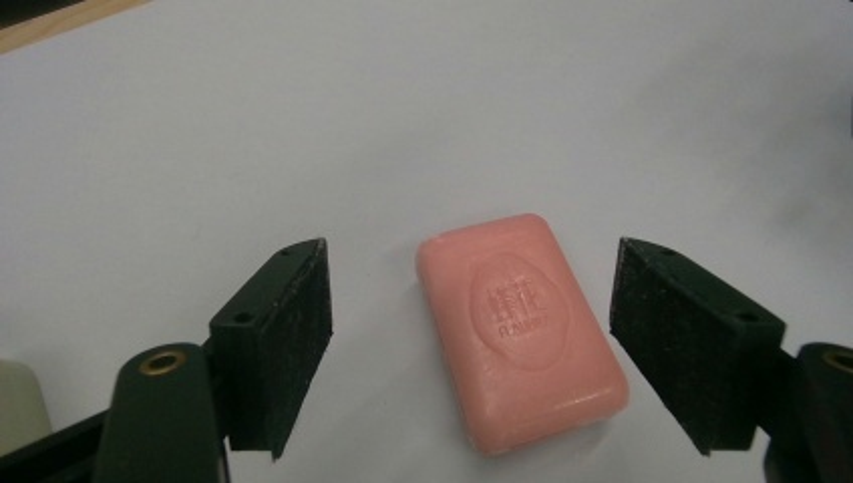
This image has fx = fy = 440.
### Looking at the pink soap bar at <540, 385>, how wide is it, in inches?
Somewhere near 1.9 inches.

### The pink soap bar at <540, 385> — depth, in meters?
Depth: 0.131 meters.

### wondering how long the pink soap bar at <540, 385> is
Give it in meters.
That's around 0.073 meters.

